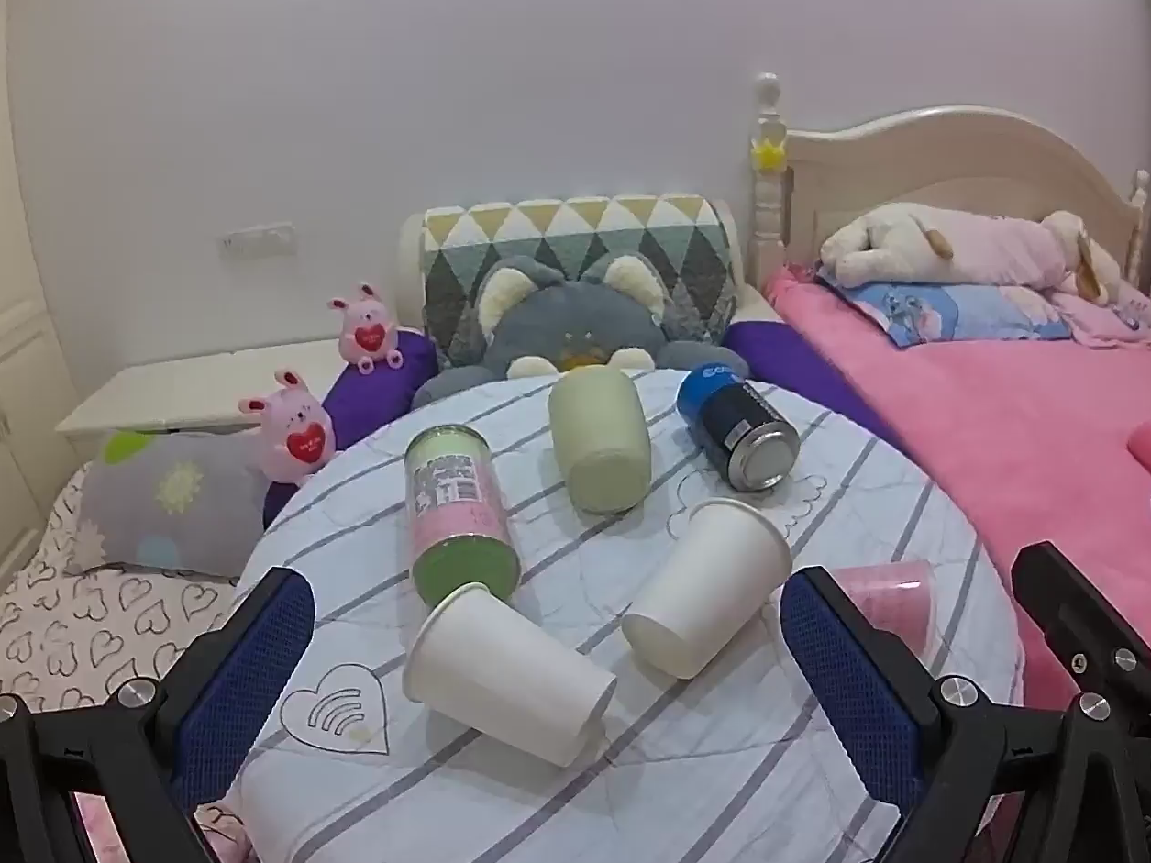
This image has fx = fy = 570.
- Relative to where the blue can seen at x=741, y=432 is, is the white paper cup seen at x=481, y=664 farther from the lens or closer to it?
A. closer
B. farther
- A. closer
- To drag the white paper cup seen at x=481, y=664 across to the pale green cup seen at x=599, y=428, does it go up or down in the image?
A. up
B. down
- A. up
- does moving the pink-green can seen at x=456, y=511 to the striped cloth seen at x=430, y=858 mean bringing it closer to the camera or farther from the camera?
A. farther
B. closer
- B. closer
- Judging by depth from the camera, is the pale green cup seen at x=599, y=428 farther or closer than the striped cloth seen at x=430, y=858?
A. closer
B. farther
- B. farther
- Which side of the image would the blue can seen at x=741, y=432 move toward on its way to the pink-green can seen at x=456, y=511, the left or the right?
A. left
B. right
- A. left
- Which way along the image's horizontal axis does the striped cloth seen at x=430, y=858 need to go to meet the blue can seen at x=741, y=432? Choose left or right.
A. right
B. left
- A. right
